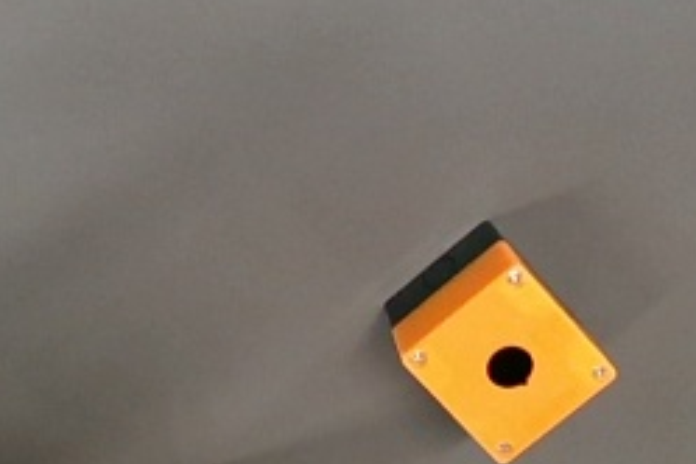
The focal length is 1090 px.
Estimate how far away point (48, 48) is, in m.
0.520
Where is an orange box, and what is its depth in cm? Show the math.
Position in the image: (482, 336)
Edge pixels: (426, 268), (558, 424)
Size in pixels = √((558 - 426)² + (424 - 268)²) = 204 px
Real size ≈ 9.7 cm
Distance = focal length × real size / size in pixels = 1090 × 9.7 / 204 = 51.8 cm
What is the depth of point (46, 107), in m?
0.527
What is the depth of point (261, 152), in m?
0.535
